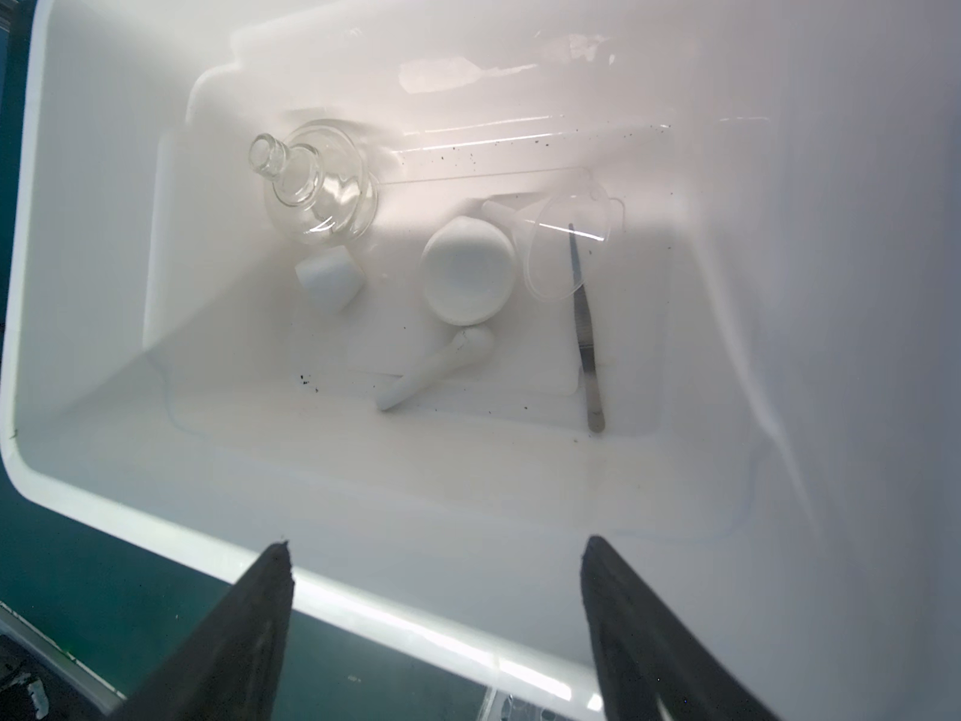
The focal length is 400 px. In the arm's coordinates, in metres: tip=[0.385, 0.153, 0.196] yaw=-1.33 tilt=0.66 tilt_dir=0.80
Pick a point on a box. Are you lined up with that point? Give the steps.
Box: at (86, 313)
Where the gripper would land if it went straight down: (530, 437)
Offset right in the picture ~ -0.206 m
Offset up in the picture ~ 0.068 m
Picture right, in the arm's axes = (cos(yaw), sin(yaw)) = (cos(-1.33), sin(-1.33)) = (0.238, -0.971)
Picture up, in the arm's axes = (-sin(yaw), cos(yaw)) = (0.971, 0.238)
Move = offset right * picture right + offset up * picture up = -0.206 * (0.238, -0.971) + 0.068 * (0.971, 0.238) = (0.017, 0.216) m
Goal = tip + move = (0.385, 0.153) + (0.017, 0.216) = (0.402, 0.369) m
Distance to move = sqrt(0.017**2 + 0.216**2) = 0.217 m
Lined up (within 0.02 m)? 0.217 >= 0.02, so no
